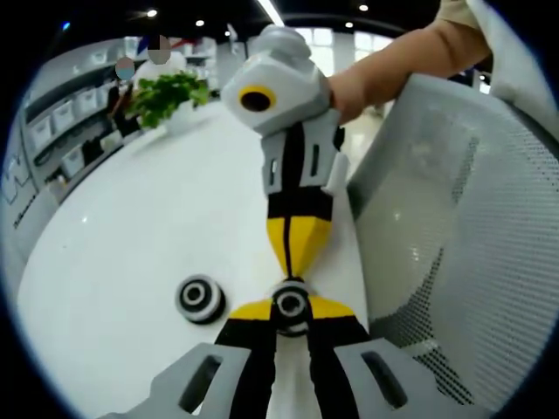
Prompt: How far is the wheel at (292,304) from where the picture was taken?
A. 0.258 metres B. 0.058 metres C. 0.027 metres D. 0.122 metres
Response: D

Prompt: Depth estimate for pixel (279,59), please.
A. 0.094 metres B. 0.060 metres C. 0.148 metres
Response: A

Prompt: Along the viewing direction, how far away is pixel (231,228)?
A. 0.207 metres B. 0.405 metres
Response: A

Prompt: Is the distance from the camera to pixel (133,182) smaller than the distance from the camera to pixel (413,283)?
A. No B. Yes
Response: A

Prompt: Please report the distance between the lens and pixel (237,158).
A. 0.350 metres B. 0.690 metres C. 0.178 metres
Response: A

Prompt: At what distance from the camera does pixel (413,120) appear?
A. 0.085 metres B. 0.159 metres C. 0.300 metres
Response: B

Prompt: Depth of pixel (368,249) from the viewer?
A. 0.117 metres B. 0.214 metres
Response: B

